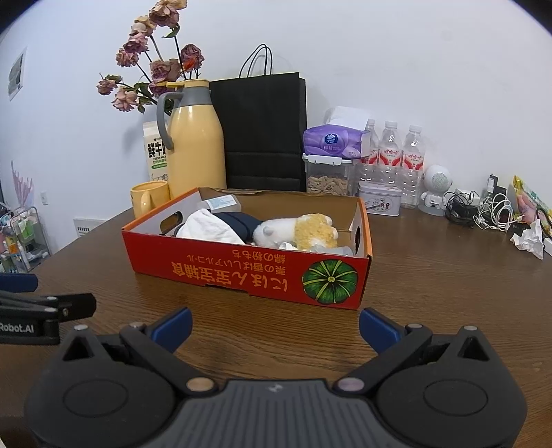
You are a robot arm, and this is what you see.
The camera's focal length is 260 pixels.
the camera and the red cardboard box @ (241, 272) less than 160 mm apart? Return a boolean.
False
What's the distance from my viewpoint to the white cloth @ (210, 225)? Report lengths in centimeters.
31.3
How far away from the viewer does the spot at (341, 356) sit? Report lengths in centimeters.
22.3
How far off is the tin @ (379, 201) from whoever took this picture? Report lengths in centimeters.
55.7
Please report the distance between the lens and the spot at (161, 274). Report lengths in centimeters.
33.3
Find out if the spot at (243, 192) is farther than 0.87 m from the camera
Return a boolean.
False
